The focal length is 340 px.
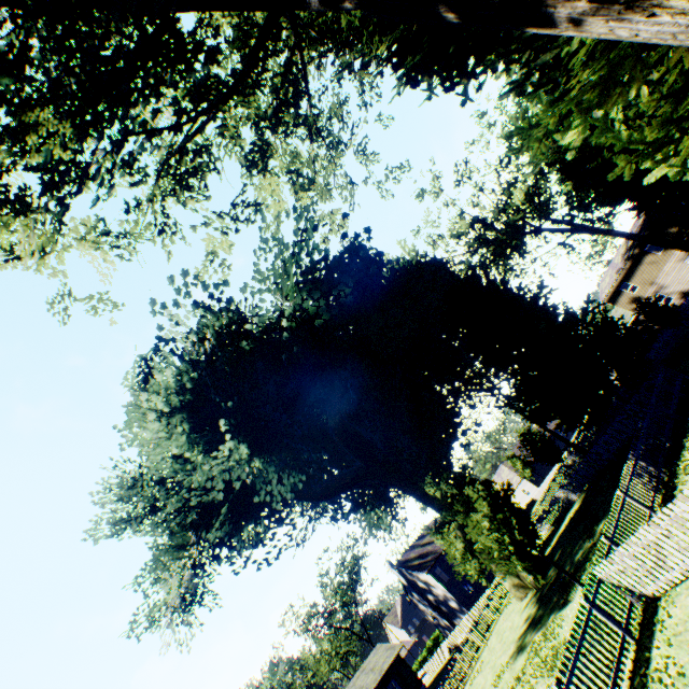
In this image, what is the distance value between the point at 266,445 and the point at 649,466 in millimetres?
18377

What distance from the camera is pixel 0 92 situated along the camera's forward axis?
457 cm

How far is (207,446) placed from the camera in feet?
66.7

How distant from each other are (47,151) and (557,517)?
1448 inches

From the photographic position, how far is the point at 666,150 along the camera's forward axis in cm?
866

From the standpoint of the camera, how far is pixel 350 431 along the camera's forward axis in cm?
2511

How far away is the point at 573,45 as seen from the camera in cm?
874

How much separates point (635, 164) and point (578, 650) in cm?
2327

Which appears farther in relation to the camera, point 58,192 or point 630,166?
point 630,166

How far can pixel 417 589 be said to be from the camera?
51.8 metres

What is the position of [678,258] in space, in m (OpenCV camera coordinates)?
(37.11, -9.50, 38.25)

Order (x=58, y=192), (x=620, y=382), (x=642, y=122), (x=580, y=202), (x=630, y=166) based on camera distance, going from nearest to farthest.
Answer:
(x=58, y=192) < (x=630, y=166) < (x=642, y=122) < (x=620, y=382) < (x=580, y=202)

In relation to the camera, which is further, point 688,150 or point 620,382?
point 620,382

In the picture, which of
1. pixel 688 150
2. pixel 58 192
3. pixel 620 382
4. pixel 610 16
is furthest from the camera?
pixel 620 382

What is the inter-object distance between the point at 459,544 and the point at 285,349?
22.0 metres

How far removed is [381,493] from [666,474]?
82.2ft

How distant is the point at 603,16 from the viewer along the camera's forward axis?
339cm

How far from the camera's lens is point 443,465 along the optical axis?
36656 mm

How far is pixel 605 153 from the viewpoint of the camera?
1952 centimetres

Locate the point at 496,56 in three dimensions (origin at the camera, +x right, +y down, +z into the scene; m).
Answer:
(4.58, -8.67, 10.37)

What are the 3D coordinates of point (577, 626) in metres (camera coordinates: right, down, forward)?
(6.19, 7.48, 9.15)

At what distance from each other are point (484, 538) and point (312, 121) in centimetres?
1860

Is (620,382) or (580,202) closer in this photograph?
(620,382)
